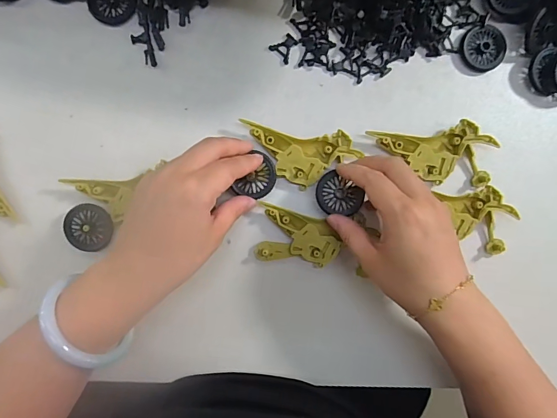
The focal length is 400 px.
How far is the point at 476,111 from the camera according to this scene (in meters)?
0.341

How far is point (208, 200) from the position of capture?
0.253m

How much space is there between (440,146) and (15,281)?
0.364 metres

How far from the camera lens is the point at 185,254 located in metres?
0.254

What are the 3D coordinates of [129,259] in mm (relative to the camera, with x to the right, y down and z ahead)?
(-94, 32, 250)

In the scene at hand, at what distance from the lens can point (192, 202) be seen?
0.247 metres

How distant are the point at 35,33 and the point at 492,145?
1.253 feet

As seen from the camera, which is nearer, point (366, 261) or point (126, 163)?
point (366, 261)

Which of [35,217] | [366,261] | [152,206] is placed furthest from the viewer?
[35,217]

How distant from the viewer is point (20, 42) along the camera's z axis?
320 millimetres

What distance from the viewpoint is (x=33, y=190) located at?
1.046 ft

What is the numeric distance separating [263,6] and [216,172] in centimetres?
16.2

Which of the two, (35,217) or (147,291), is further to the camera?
(35,217)

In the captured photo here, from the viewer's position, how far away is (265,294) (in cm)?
32.9

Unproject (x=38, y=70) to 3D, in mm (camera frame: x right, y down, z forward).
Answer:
(-195, -113, 323)

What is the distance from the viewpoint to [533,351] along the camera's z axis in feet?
1.258

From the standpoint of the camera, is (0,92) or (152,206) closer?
(152,206)

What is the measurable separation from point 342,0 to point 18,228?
32.0 cm

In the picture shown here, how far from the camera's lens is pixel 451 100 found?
338 mm

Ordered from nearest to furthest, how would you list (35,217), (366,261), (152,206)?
(152,206), (366,261), (35,217)

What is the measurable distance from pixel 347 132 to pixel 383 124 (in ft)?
0.105

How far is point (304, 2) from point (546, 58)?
206mm

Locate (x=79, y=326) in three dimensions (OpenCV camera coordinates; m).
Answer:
(-0.126, 0.074, 0.251)
